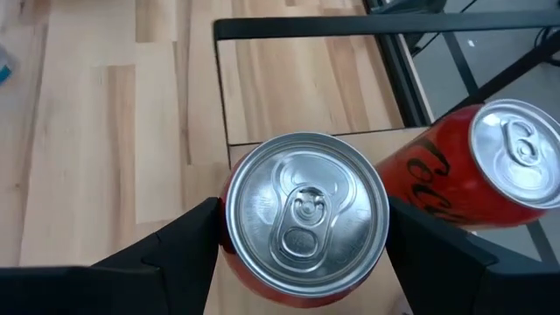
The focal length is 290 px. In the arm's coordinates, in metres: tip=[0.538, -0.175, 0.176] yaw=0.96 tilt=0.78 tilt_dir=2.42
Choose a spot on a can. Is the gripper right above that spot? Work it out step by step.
Can: pixel (306, 208)
Where the gripper would land: (305, 207)
Error right in the image ≈ -0.002 m
Error up in the image ≈ -0.004 m
Image right, in the arm's axes = (cos(yaw), sin(yaw)) = (cos(0.96), sin(0.96)) = (0.574, 0.819)
Image up, in the arm's axes = (-sin(yaw), cos(yaw)) = (-0.819, 0.574)
Move = error right × image right + error up × image up = -0.002 × (0.574, 0.819) + (-0.004) × (-0.819, 0.574) = (0.002, -0.004) m
Goal = tip + move = (0.538, -0.175) + (0.002, -0.004) = (0.540, -0.179) m
Length of the move = √(0.002² + (-0.004)²) = 0.004 m
Lined up (within 0.02 m)? 0.004 < 0.02, so yes
